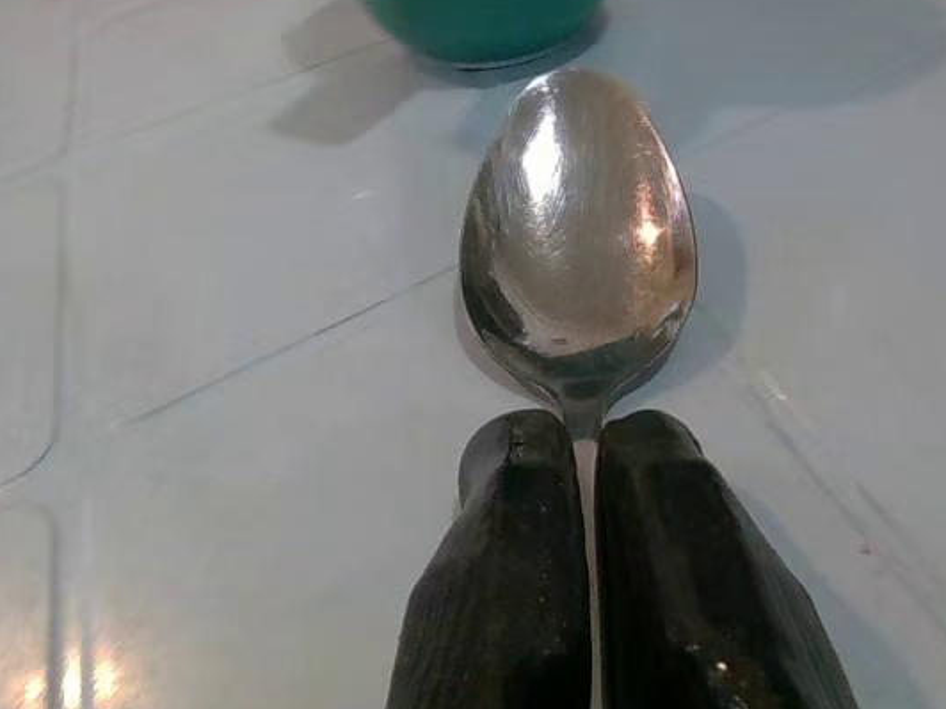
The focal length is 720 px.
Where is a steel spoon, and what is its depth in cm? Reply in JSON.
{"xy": [582, 221], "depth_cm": 12.3}
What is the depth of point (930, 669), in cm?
8.6
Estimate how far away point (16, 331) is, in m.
0.146
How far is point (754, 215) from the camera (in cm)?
13.9
